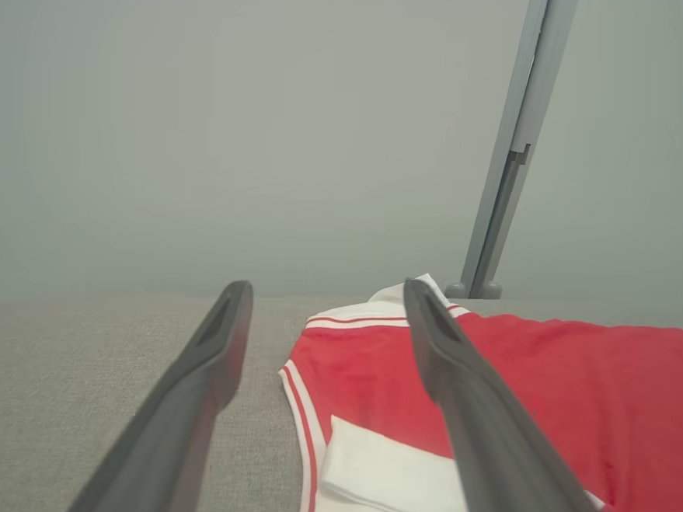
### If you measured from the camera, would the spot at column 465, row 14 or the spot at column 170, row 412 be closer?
The spot at column 170, row 412

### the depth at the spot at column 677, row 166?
68 cm

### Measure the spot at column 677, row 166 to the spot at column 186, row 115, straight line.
84 cm

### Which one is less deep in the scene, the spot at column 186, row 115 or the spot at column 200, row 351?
The spot at column 200, row 351

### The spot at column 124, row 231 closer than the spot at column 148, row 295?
No

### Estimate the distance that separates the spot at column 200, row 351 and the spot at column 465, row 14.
63 cm

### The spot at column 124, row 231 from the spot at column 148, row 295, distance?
29 cm

